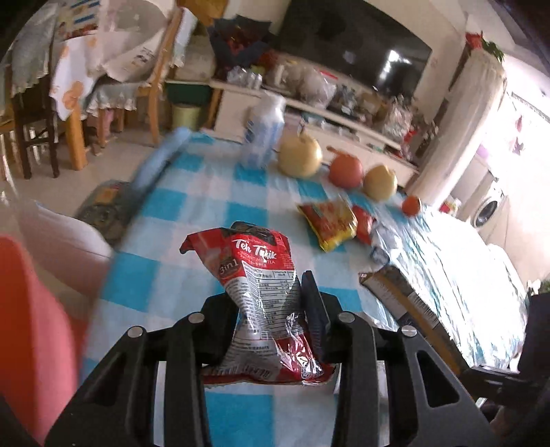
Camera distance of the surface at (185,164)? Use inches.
Approximately 12.3 in.
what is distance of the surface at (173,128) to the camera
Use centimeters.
The depth is 124.8 cm.
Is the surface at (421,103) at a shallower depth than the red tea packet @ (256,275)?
no
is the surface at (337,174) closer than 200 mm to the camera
no
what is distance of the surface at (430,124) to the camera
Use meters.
The camera is 1.290 m from the surface at (430,124).
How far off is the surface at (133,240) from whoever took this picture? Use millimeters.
I'd estimate 190 mm.
